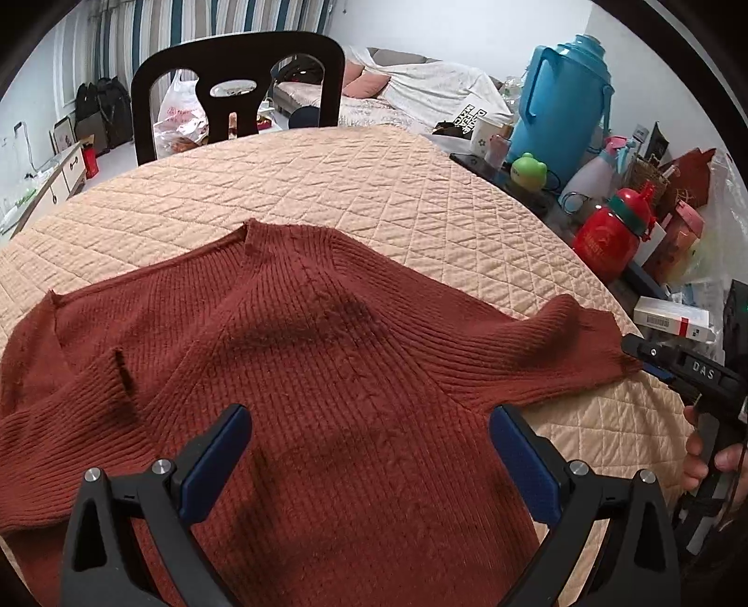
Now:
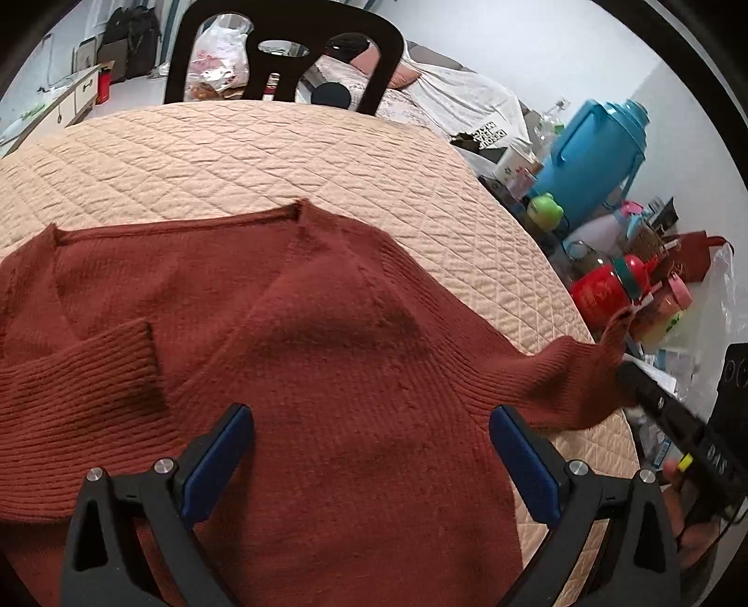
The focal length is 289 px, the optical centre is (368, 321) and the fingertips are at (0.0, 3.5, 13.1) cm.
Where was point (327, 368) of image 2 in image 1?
[276, 367]
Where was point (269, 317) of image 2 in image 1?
[219, 329]
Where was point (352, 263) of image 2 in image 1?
[297, 265]
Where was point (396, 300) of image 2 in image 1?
[341, 289]
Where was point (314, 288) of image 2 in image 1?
[259, 295]
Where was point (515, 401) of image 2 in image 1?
[506, 375]
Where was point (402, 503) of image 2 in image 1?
[368, 500]
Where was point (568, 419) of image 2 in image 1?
[581, 381]
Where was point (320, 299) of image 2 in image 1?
[264, 303]
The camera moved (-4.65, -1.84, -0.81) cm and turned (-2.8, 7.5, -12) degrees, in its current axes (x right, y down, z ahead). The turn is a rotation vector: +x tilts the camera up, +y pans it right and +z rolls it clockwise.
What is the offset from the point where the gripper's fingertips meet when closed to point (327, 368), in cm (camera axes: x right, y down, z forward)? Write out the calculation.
In image 1: (276, 367)
Lens distortion: small
Corrected for the turn = (276, 367) rotated by (2.8, -7.5, 12) degrees = (226, 330)
Disparity in x = 226 - 327 = -101 px
Pixels from centre = 226 - 368 = -142 px
Depth = (focal length · move right - pixels from centre · move ahead) / disparity = (289 · (-4.65) - (-142) · (-0.81)) / (-101) = (-1343.85 - 115.02) / (-101) = -1458.87 / (-101) = 14.4 cm
Right of the camera = (x - centre x) · depth / focal length = (327 - 368) · 14.4 / 289 = -2.0 cm
Down from the camera = (y - centre y) · depth / focal length = (368 - 321) · 14.4 / 289 = 2.3 cm
From the fingertips = (right, down, depth) - fingertips = (-2.0, 2.3, 14.4) - (0.0, 3.5, 13.1) = (-2.0, -1.2, 1.3) cm
Would the fingertips close on that exact spot? no
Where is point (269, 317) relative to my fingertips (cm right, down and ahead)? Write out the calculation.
In image 1: (219, 329)
Lens distortion: too large to triangulate
Depth ≈ 13.4 cm
Right of the camera ≈ -4.8 cm
Down from the camera ≈ -0.2 cm
From the fingertips = (right, down, depth) - fingertips = (-4.8, -0.2, 13.4) - (0.0, 3.5, 13.1) = (-4.8, -3.7, 0.3) cm
Would the fingertips close on that exact spot? no
